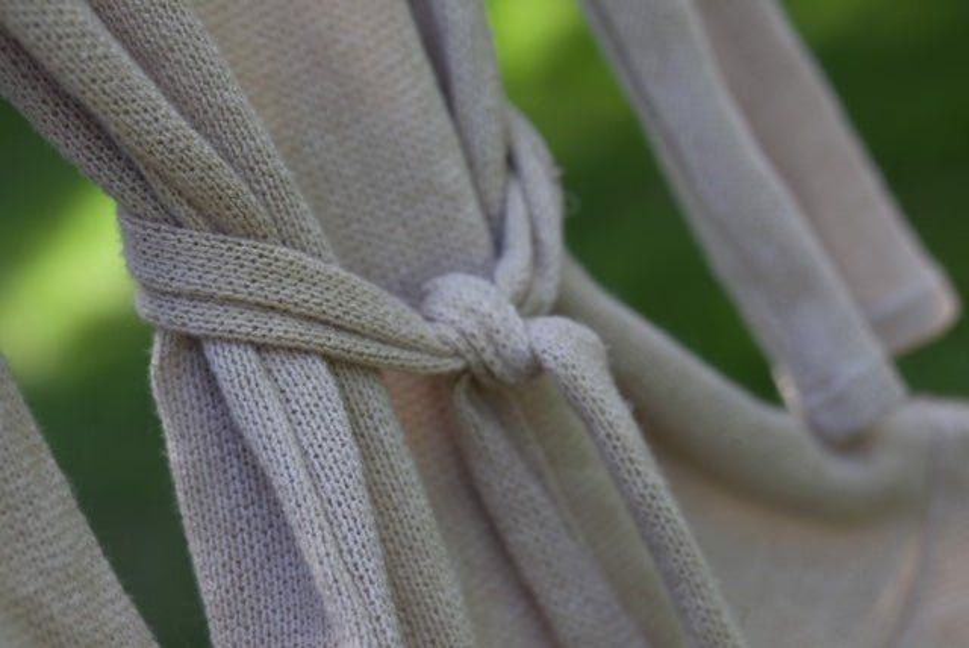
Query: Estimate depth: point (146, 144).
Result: 0.48 m.
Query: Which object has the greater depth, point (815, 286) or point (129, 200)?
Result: Point (815, 286).
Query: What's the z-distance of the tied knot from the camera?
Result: 0.53 m.
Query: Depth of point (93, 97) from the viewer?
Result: 0.47 m.
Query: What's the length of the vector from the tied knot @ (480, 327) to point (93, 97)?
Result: 0.10 m.
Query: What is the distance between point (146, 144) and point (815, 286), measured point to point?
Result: 0.23 m.
